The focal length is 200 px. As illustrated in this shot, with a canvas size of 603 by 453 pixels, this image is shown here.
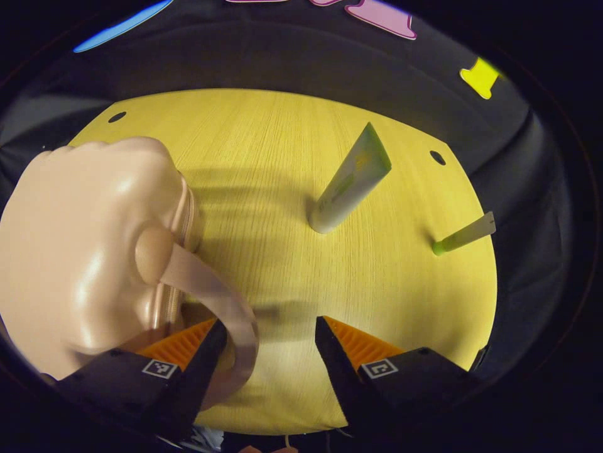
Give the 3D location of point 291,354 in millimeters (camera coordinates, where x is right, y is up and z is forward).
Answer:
(-4, -154, 174)

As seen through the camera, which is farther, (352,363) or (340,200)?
(340,200)

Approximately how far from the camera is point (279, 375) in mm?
159

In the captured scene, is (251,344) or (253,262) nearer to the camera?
(251,344)

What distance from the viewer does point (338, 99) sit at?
405mm

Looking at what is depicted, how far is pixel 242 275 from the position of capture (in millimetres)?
201

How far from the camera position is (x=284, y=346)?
176mm

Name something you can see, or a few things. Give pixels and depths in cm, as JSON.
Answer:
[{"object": "yellow wooden bench", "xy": [271, 264], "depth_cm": 21.3}]

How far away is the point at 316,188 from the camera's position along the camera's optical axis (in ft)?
0.88

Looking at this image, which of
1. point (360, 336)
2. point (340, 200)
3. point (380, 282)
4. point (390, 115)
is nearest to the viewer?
point (360, 336)

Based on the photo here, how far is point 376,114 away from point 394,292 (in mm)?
458

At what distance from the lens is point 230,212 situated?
22.8 cm

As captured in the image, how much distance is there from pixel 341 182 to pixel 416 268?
19.5cm

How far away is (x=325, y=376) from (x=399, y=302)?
0.457ft

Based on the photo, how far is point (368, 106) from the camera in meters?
0.41

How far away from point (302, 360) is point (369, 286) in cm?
12.4

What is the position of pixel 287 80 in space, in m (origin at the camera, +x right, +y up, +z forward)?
(-0.013, 0.388, 0.352)

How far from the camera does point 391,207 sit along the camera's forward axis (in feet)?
0.95
